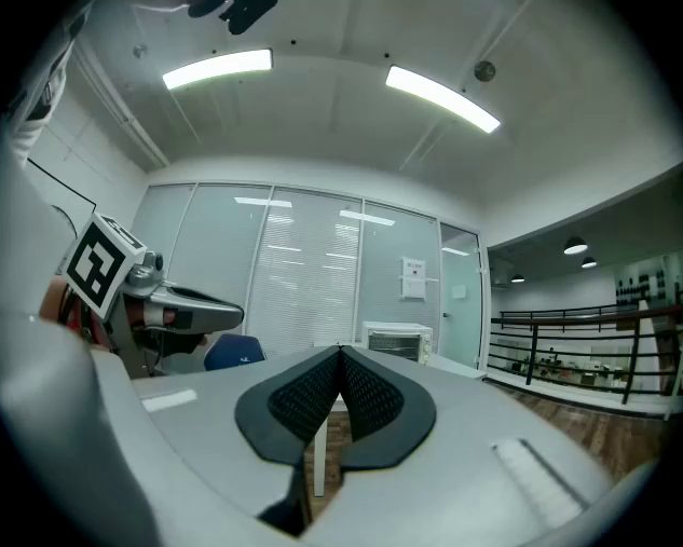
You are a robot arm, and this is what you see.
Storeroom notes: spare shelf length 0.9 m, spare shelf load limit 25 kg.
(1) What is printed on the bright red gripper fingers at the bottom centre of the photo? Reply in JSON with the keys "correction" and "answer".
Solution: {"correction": "The gripper fingers are black, not red.", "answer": "No printing is visible on them, only a textured inner surface."}
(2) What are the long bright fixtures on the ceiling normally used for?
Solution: They are used to light up the room.
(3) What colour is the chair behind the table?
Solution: The chair is blue.
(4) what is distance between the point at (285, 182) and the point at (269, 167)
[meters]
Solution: Approx. 0.33 m.
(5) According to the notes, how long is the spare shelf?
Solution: 0.9 m
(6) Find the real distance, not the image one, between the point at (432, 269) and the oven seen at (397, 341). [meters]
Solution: Approx. 1.17 m.
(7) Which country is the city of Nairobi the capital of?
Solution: Nairobi is the capital of Kenya.
